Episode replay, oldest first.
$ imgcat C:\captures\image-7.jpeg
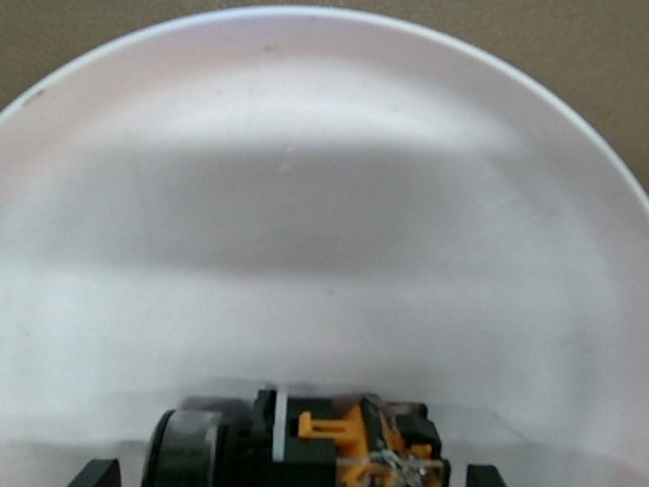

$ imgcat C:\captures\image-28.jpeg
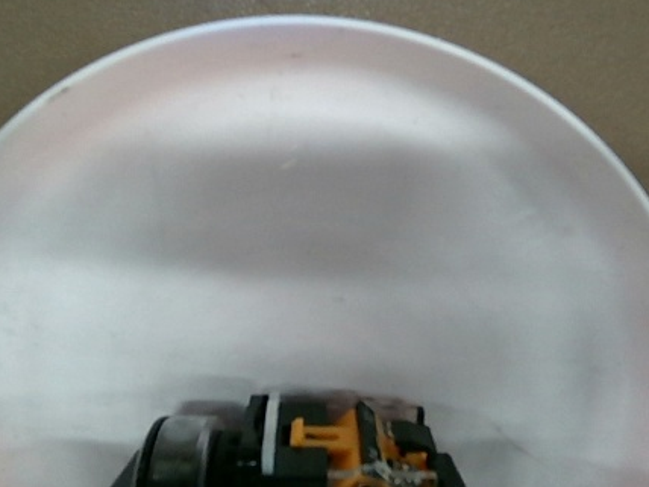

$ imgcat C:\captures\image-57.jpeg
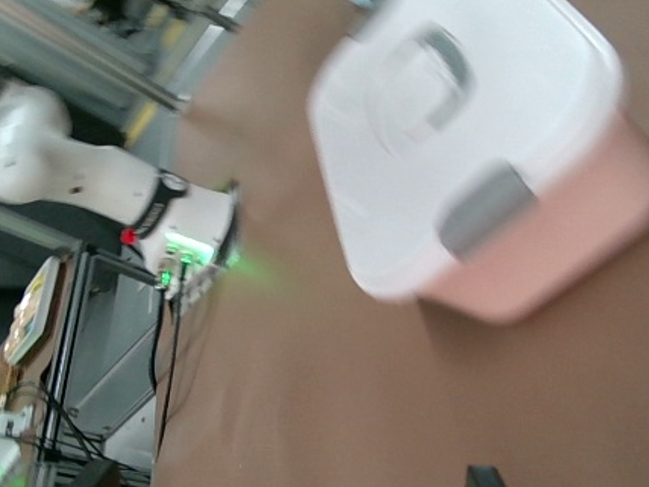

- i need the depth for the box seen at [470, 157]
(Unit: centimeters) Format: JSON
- {"answer_cm": 38.1}
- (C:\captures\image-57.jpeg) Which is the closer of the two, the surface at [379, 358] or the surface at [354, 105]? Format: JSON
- {"answer": "surface at [354, 105]"}
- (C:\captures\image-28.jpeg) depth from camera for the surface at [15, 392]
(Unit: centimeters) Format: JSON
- {"answer_cm": 14.7}
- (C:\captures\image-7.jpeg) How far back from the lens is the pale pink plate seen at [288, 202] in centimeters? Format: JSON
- {"answer_cm": 13.9}
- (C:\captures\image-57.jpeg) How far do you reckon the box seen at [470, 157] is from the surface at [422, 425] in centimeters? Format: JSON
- {"answer_cm": 27.3}
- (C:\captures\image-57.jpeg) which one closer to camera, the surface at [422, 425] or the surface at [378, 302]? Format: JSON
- {"answer": "surface at [422, 425]"}
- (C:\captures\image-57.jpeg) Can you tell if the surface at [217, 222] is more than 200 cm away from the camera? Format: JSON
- {"answer": false}
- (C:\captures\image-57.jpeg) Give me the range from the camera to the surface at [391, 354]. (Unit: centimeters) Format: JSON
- {"answer_cm": 60.7}
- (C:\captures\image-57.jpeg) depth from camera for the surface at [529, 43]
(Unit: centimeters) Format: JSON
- {"answer_cm": 37.5}
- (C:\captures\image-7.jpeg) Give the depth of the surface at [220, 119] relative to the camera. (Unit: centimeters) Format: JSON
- {"answer_cm": 13.2}
